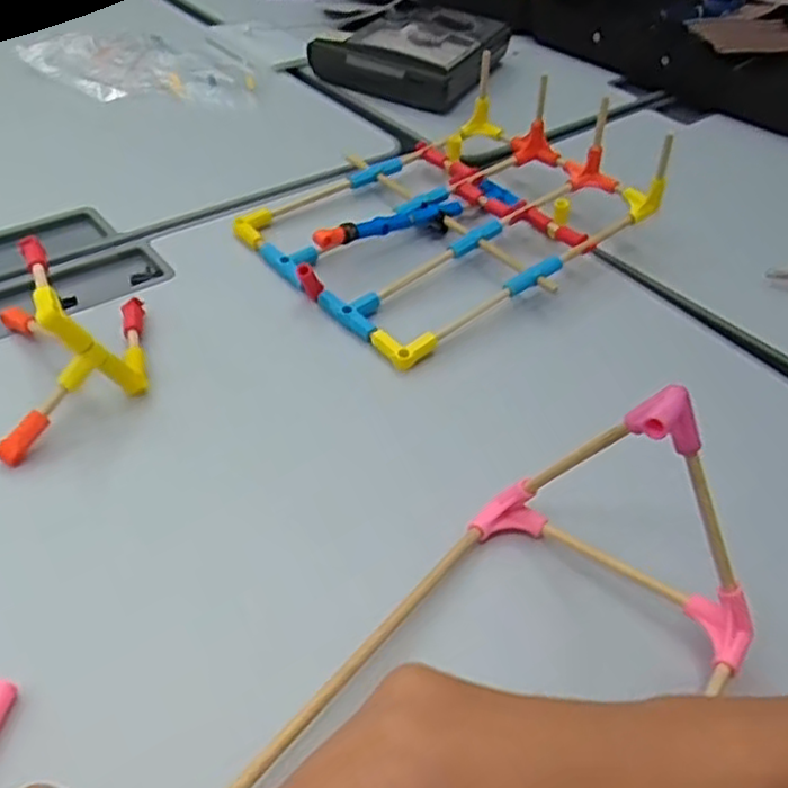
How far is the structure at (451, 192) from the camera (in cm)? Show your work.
Edge pixels: (308, 296), (607, 97)
Actual size ≈ 22.0 cm
Size in the image = √((607 − 308)² + (296 − 97)²) = 359 px
Focal length ≈ 780 px
Distance = focal length × actual size ÷ size in the image = 780 × 22.0 ÷ 359 = 47.8 cm
